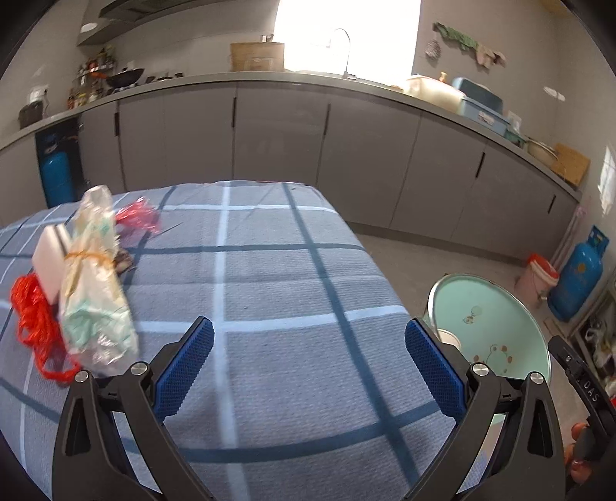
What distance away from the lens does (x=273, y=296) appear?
0.710 feet

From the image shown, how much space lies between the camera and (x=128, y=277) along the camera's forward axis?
7.81 inches

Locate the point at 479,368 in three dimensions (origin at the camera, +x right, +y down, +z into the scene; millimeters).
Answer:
(61, 41, 61)

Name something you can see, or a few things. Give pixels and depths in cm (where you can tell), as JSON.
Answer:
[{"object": "red scrap", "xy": [137, 220], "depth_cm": 24.3}, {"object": "white block", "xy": [48, 258]}, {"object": "blue-grey checked cloth", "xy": [270, 308], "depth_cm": 20.4}]

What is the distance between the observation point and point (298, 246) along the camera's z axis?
0.284 meters

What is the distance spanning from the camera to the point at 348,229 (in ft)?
1.143

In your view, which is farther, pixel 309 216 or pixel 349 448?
pixel 309 216

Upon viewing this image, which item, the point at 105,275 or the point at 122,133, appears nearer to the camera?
the point at 105,275

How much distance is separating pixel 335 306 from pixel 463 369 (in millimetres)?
154

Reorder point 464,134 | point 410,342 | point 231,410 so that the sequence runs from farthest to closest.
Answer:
point 464,134
point 231,410
point 410,342

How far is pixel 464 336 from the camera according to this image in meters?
0.327

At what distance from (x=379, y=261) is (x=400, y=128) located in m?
0.655

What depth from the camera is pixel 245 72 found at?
811 millimetres

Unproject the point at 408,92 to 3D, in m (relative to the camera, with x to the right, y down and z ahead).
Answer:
(0.533, -0.856, 0.972)

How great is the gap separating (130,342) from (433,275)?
1252 mm

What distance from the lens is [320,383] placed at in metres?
0.154

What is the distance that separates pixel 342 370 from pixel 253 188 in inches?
13.17

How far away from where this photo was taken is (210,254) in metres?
0.251
